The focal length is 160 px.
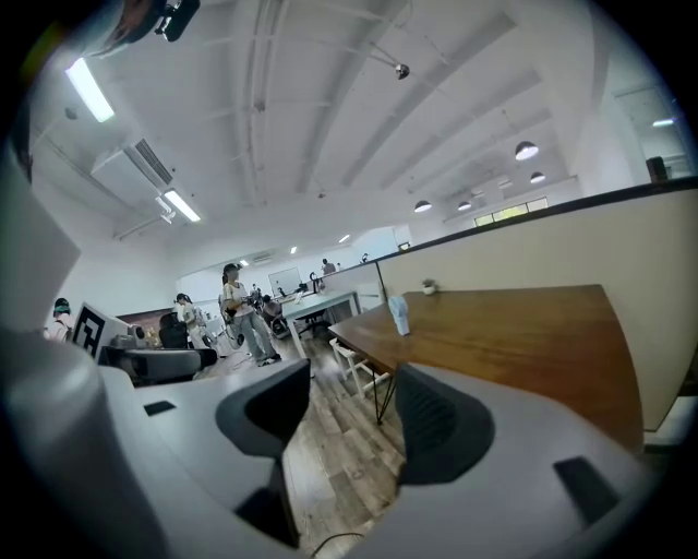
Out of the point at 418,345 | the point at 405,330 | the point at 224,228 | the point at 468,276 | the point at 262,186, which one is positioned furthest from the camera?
the point at 224,228

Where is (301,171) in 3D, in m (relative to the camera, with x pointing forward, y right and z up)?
(3.356, -1.172, 2.548)

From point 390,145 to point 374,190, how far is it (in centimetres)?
175.9

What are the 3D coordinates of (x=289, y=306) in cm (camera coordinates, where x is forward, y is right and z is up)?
(206.0, -81.2, -33.8)

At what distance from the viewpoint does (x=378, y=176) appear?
4365 mm

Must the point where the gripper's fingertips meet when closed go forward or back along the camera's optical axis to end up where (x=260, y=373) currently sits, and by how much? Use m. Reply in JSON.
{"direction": "back", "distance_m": 0.037}

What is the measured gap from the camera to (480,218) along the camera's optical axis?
4.911 meters

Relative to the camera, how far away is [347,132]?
8.529 ft

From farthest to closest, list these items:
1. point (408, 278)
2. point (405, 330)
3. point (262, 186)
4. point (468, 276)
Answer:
point (262, 186) → point (408, 278) → point (468, 276) → point (405, 330)

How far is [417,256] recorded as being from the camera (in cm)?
93.7

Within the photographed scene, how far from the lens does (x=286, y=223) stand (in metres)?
4.054

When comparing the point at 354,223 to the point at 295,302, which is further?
the point at 354,223

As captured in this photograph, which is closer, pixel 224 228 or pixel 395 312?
pixel 395 312

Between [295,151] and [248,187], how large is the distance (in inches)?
48.08

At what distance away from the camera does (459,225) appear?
17.588ft

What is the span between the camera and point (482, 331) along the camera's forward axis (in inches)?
14.41

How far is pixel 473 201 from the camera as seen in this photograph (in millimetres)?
4776

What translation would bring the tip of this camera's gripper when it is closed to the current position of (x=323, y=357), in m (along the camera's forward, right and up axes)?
(1.915, -0.362, -0.958)

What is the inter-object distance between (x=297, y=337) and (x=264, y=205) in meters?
3.839

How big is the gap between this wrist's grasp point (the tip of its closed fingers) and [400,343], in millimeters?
418

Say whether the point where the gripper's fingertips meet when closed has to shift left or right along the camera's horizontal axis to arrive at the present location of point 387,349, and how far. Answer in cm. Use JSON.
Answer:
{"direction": "right", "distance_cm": 11.3}

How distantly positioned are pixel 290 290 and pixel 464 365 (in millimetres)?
5533

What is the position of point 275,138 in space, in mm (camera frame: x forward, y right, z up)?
(2118, -1292, 2417)

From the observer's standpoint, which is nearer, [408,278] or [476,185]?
[408,278]

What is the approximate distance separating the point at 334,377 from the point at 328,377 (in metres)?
0.067

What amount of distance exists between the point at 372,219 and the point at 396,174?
1585mm

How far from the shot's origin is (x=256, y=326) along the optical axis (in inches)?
90.32
